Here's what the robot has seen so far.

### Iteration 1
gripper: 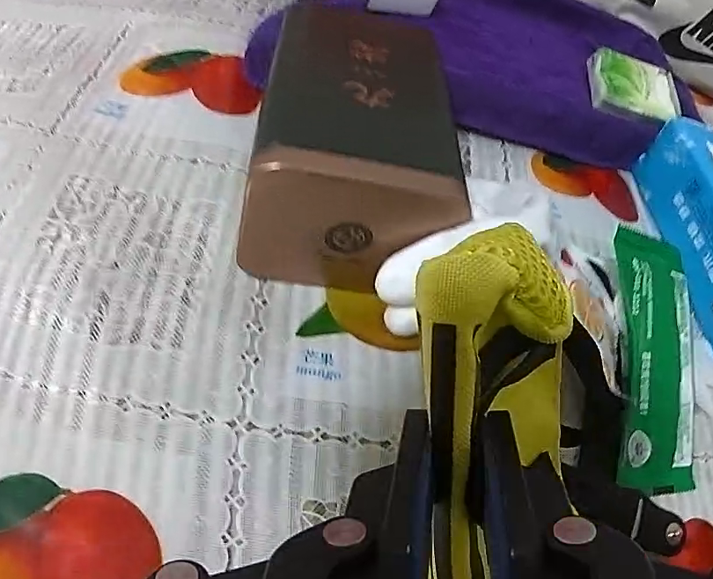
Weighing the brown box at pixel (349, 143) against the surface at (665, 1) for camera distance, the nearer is the brown box at pixel (349, 143).

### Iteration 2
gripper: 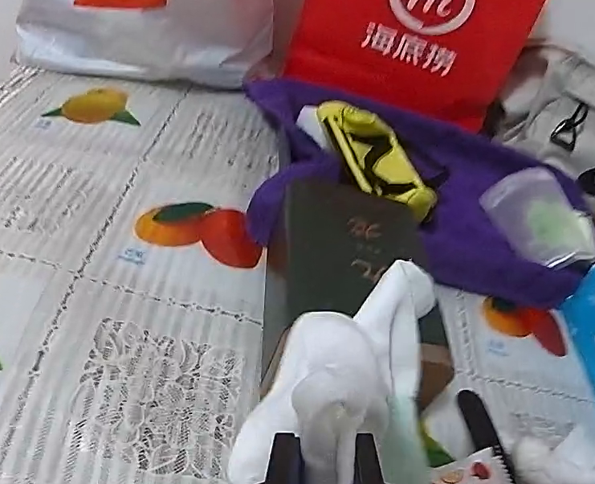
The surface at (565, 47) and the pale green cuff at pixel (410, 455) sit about 52 centimetres from each other.

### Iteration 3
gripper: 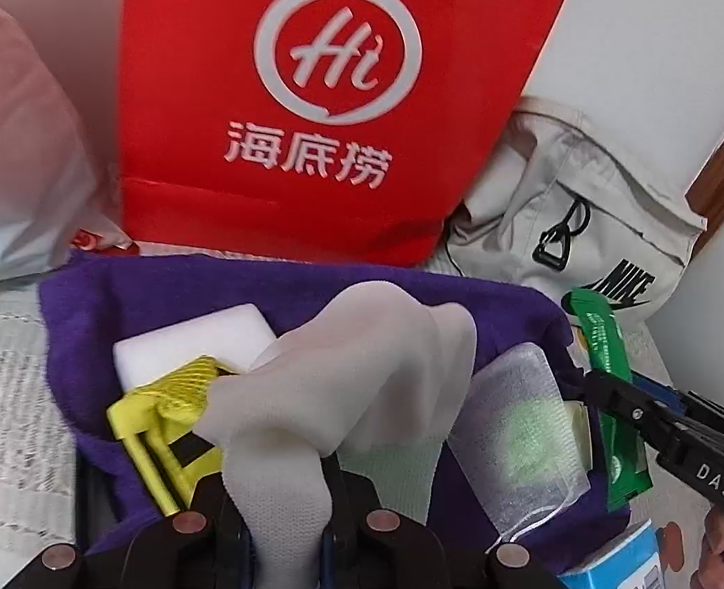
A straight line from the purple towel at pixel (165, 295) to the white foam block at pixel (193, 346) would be 4 centimetres long.
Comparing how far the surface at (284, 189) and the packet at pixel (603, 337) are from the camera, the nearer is the packet at pixel (603, 337).
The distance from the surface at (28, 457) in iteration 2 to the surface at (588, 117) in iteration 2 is 61 centimetres.
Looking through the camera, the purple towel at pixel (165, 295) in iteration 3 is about 21 centimetres away.
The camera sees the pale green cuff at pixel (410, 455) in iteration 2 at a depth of 14 centimetres.
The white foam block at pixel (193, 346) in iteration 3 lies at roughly 19 centimetres from the camera.
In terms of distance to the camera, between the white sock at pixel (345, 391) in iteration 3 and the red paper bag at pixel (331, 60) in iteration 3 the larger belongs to the red paper bag.
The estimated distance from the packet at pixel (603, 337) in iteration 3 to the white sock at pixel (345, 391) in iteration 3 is 19 centimetres.
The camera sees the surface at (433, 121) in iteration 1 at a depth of 20 centimetres.
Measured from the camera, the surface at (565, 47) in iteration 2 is 48 centimetres away.
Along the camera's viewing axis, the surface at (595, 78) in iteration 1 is 37 centimetres out.
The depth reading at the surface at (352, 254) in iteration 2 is 24 centimetres.
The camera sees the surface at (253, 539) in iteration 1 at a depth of 16 centimetres.
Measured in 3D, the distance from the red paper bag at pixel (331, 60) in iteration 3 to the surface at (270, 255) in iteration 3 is 14 centimetres.
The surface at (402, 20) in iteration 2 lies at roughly 46 centimetres from the camera.
